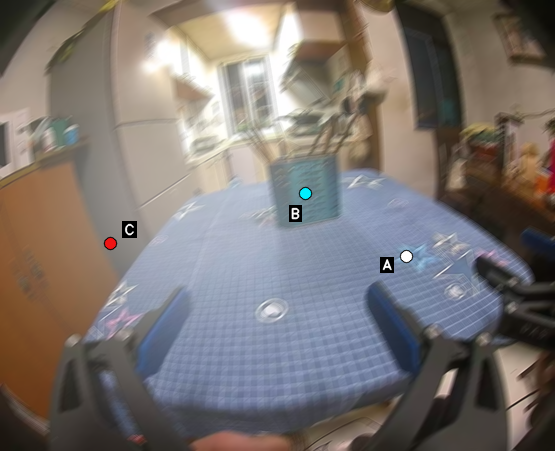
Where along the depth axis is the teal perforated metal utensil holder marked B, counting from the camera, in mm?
It's 426 millimeters away.
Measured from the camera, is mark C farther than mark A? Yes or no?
Yes.
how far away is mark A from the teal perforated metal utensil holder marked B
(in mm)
About 230 millimeters apart.
